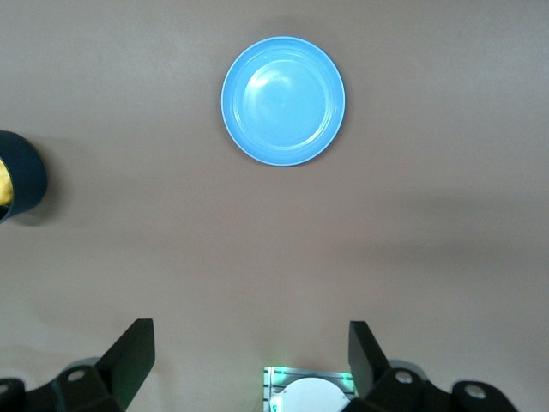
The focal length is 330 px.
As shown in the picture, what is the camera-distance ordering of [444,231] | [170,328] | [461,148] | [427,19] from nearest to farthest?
[427,19] → [461,148] → [444,231] → [170,328]

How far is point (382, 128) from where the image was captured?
0.55 metres

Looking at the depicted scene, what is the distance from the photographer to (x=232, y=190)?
23.85 inches

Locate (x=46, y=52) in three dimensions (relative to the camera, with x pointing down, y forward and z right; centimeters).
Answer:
(-26.7, 56.9, -39.8)

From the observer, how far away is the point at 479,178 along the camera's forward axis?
560mm

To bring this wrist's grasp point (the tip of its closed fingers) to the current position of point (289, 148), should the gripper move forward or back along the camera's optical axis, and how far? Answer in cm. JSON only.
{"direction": "forward", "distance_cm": 40.3}

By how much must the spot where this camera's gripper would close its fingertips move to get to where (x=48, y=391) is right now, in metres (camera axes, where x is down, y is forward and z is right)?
(-0.002, -0.061, -0.061)

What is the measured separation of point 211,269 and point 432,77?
0.52 m

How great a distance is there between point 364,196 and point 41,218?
63.4cm

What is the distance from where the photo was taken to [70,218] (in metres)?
0.66

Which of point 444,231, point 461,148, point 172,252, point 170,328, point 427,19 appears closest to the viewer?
point 427,19

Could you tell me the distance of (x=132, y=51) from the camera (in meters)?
0.55

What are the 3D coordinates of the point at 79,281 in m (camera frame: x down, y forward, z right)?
(0.155, 0.694, -0.416)

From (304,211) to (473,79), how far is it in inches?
13.58

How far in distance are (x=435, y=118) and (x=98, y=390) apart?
1.891ft

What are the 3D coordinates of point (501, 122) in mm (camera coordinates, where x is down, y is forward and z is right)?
(-138, 532, 364)

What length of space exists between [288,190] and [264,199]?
0.05 meters

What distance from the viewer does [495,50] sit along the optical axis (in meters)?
0.50

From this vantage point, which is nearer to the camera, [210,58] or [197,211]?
[210,58]

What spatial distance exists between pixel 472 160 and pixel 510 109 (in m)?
0.09

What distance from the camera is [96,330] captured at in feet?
2.38

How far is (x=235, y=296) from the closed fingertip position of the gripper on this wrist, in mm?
524

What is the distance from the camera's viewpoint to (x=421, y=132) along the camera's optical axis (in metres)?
0.55

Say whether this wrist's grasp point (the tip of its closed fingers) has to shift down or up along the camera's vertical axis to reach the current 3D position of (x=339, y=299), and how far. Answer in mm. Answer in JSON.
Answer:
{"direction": "down", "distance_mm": 120}

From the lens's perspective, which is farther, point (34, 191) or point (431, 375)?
point (431, 375)

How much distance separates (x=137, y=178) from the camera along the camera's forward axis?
2.026 ft
